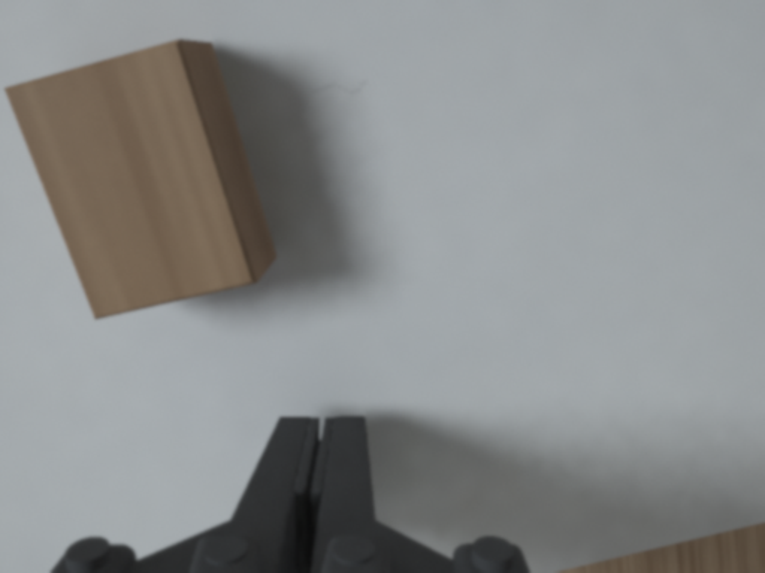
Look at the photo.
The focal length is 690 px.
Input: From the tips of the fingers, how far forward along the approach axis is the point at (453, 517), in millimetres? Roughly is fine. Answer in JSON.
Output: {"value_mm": 5}
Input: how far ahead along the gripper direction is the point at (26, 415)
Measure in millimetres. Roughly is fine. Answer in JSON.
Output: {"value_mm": 9}
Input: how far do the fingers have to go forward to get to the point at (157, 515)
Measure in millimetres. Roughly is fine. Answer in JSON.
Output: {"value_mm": 9}
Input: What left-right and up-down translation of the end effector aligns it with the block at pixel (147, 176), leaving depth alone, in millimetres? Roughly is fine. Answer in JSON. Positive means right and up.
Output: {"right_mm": -22, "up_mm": 52}
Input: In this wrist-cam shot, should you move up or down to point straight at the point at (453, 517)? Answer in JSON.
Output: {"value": "down"}
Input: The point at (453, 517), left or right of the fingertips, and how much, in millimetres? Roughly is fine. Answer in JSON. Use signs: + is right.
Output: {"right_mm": 23}
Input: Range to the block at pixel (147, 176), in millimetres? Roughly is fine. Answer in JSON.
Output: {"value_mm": 94}
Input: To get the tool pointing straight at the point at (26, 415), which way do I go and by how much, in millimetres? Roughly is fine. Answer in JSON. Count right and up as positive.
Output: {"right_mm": -54, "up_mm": 8}
